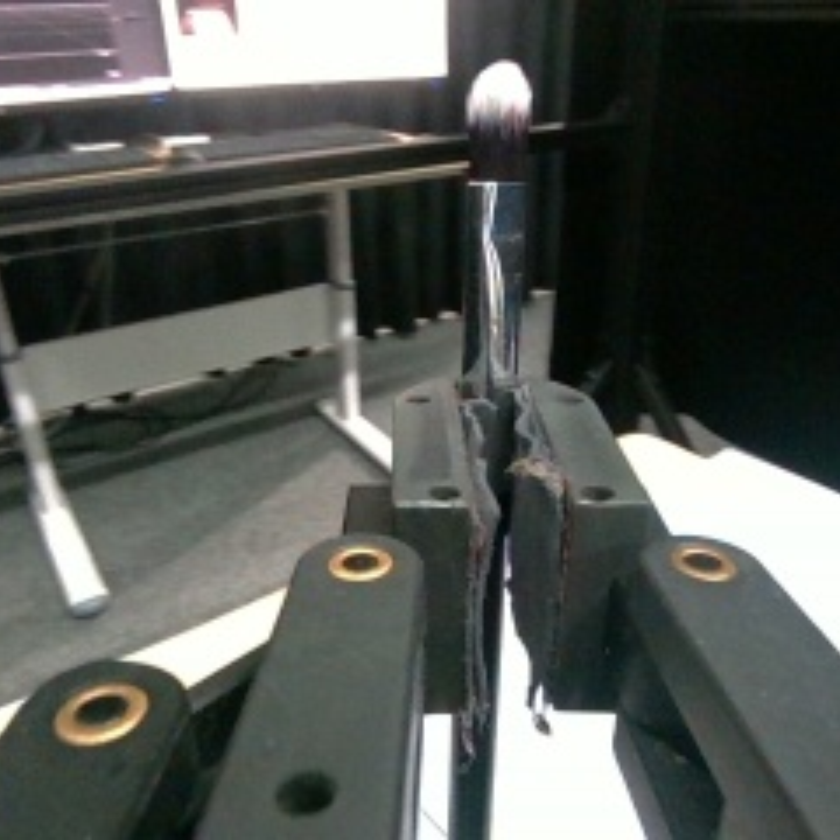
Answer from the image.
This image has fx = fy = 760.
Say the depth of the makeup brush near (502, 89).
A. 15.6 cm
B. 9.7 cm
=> B.
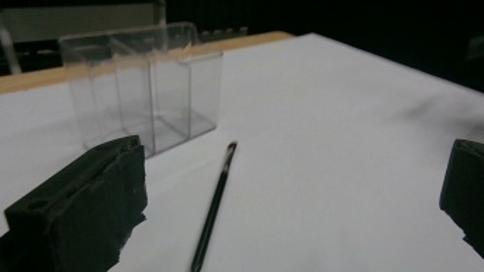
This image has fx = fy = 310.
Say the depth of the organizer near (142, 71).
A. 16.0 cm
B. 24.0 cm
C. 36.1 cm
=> B.
